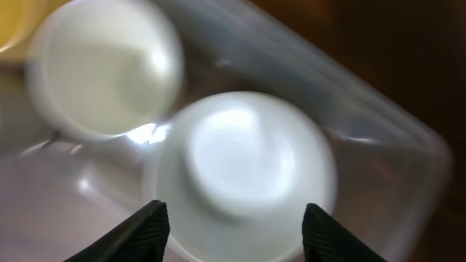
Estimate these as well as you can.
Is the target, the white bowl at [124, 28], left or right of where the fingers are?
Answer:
left
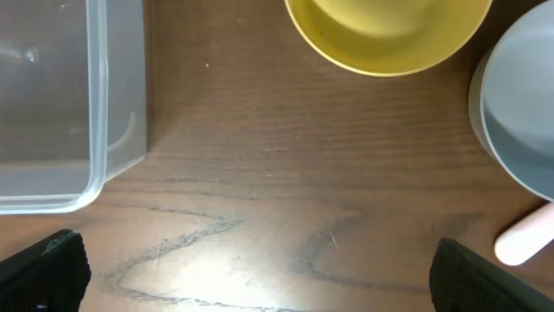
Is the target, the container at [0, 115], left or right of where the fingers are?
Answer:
left
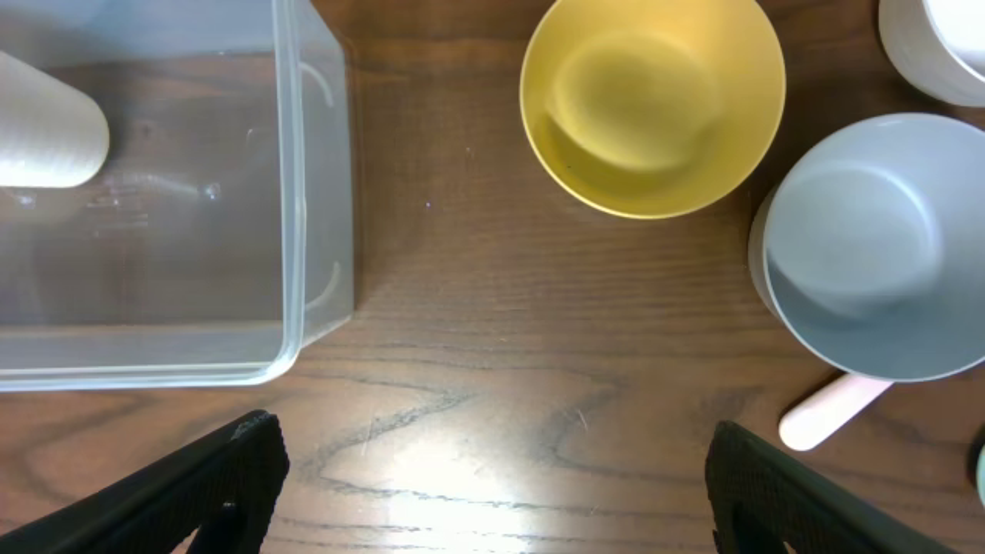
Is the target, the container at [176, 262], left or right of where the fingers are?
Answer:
left
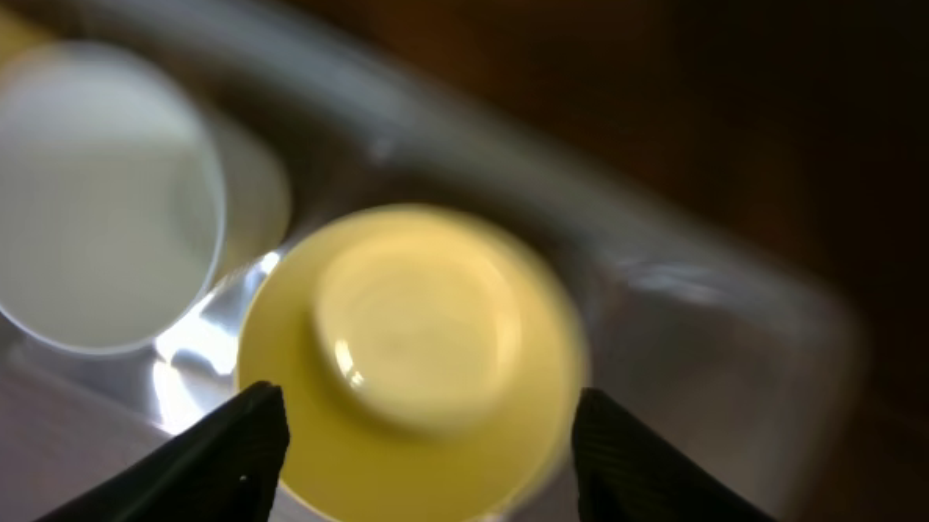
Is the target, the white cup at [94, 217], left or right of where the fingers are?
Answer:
left
